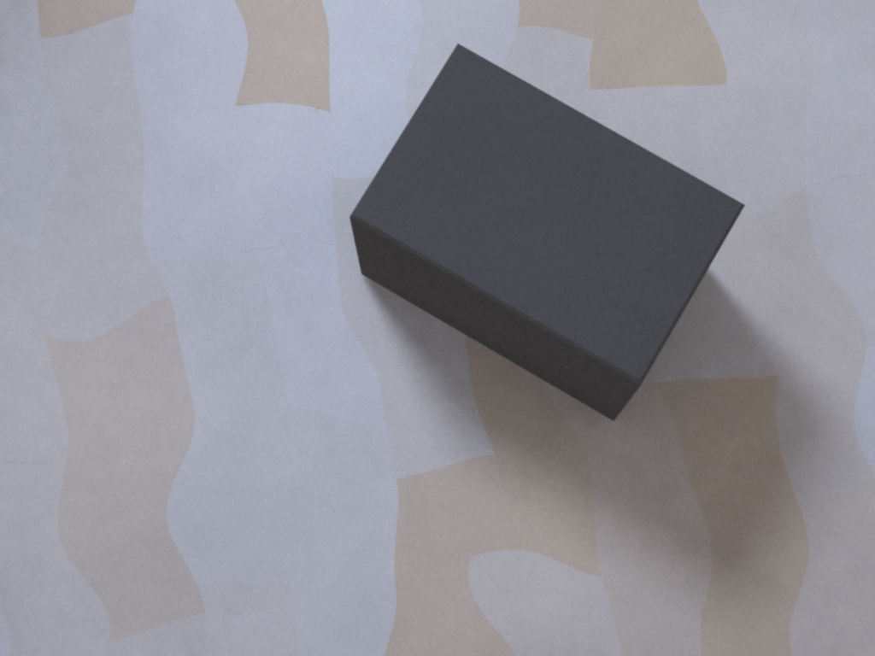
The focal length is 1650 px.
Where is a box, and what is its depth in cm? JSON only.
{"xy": [538, 231], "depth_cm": 36.8}
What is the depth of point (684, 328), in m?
0.424
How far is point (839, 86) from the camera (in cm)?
43.6
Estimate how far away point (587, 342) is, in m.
0.363
